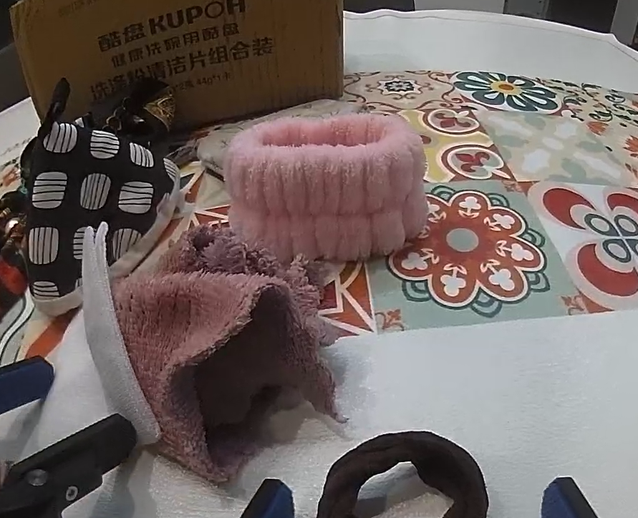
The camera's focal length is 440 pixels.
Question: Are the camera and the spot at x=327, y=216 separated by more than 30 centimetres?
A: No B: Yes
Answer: A

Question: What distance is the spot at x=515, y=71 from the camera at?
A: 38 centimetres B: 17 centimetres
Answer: A

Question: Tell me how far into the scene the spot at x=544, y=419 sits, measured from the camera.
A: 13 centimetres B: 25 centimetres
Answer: A

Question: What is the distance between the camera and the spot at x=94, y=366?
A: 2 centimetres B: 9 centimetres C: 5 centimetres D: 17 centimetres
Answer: D

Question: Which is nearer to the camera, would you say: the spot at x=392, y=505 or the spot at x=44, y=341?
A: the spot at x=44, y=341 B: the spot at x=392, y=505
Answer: B

